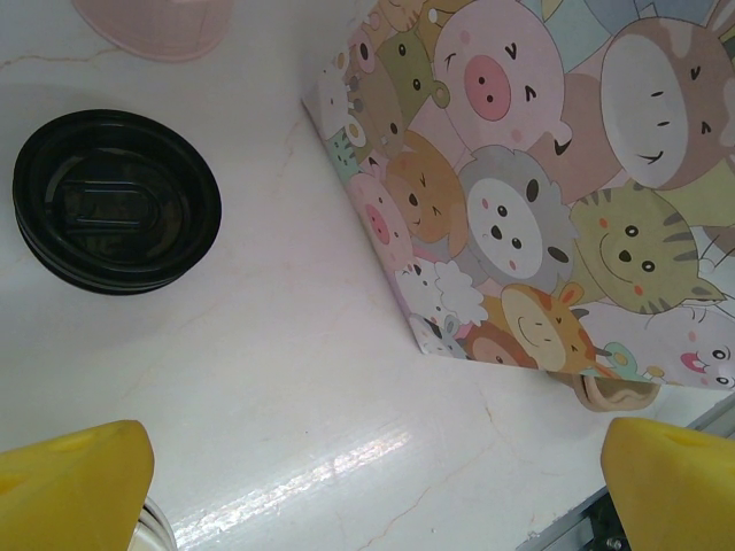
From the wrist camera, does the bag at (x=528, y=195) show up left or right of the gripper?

right

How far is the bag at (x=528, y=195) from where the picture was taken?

around 193 mm

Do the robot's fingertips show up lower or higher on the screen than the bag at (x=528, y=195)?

lower

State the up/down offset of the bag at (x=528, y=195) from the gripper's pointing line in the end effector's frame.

up 19 mm

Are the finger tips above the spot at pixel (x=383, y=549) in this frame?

yes

